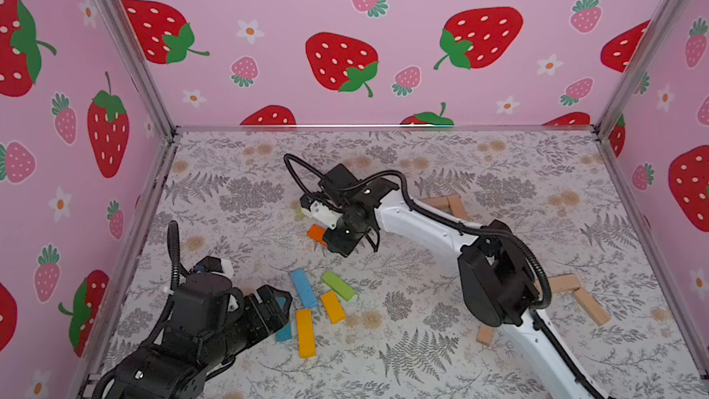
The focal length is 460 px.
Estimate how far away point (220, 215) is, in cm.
106.0
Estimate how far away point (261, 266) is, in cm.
97.6
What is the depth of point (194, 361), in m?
0.54
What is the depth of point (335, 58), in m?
1.11
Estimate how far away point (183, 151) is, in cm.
119.1
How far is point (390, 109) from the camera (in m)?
1.22
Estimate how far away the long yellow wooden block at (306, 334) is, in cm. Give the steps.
Real span ~ 8.7 cm
Endpoints: (306, 310), (306, 357)
Span in pixels = 357 - 310 = 47 px
Depth = focal length * real span / span in pixels = 460 * 8.7 / 47 = 85.1 cm
